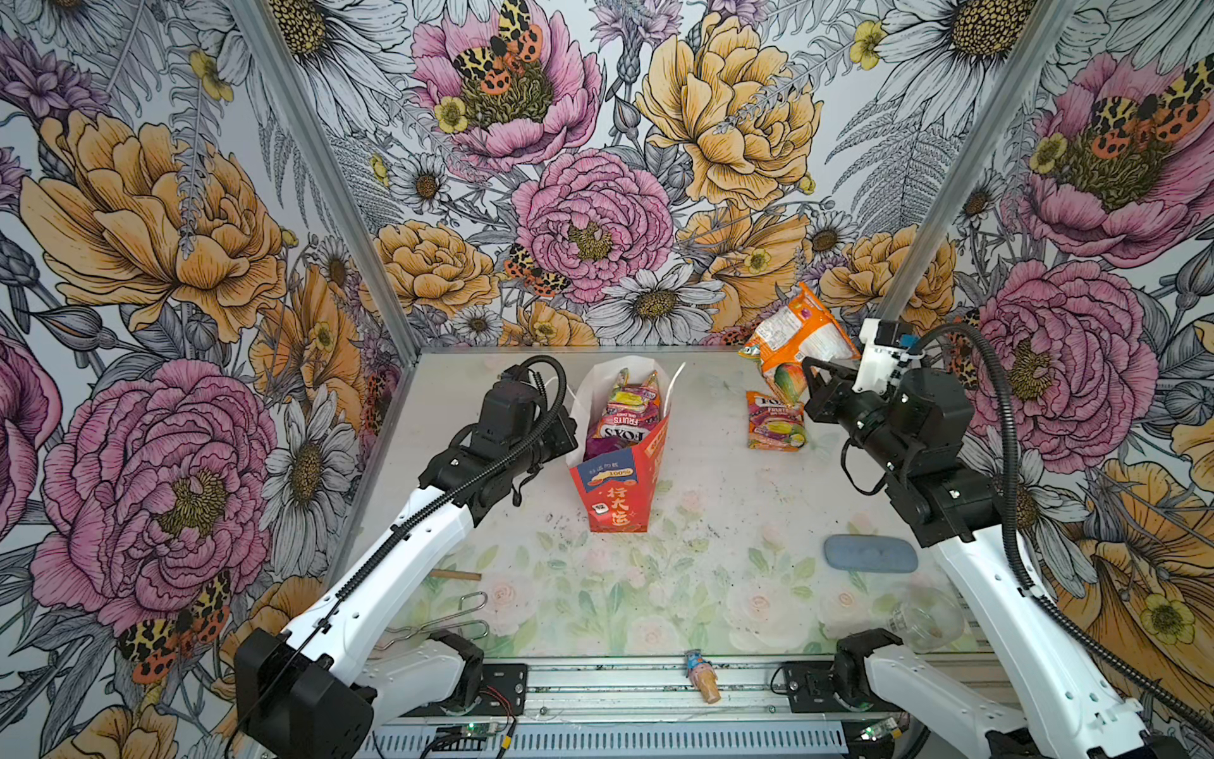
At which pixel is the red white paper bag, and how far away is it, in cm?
(617, 490), 81.5 cm
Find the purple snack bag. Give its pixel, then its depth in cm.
(594, 445), 89.6 cm
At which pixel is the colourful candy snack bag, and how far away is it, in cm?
(631, 410), 85.7 cm
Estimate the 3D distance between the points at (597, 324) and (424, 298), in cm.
42.1
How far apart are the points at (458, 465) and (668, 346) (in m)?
0.829
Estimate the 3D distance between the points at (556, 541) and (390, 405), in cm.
58.1
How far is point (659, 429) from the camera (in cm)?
77.3
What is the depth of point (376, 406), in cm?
111.6
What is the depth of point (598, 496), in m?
0.810
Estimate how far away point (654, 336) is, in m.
1.260
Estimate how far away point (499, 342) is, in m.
1.269
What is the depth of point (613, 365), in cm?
85.0
